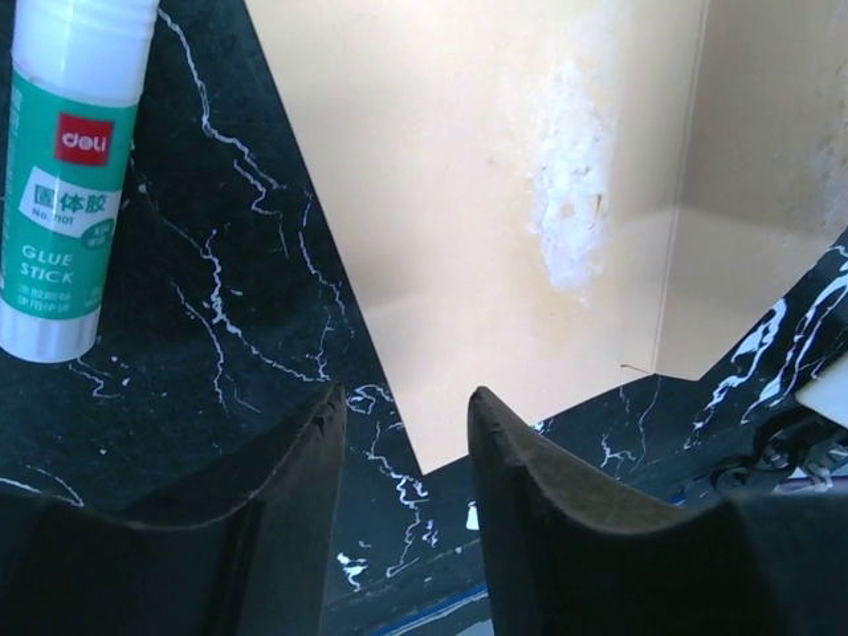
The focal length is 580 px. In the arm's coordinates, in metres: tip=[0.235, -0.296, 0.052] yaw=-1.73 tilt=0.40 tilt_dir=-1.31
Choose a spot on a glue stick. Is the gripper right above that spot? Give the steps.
Glue stick: pixel (81, 39)
Going straight down, the gripper lands at: (365, 315)
Error right in the picture ≈ -0.048 m
Error up in the picture ≈ 0.086 m
Picture right, in the arm's axes = (cos(yaw), sin(yaw)) = (cos(-1.73), sin(-1.73)) = (-0.159, -0.987)
Picture up, in the arm's axes = (-sin(yaw), cos(yaw)) = (0.987, -0.159)
Move = error right * picture right + error up * picture up = -0.048 * (-0.159, -0.987) + 0.086 * (0.987, -0.159) = (0.093, 0.034) m
New position = tip + move = (0.235, -0.296) + (0.093, 0.034) = (0.328, -0.262) m
Length of the move = sqrt(0.093^2 + 0.034^2) = 0.099 m
Lined up (within 0.02 m)? 0.099 >= 0.02, so no
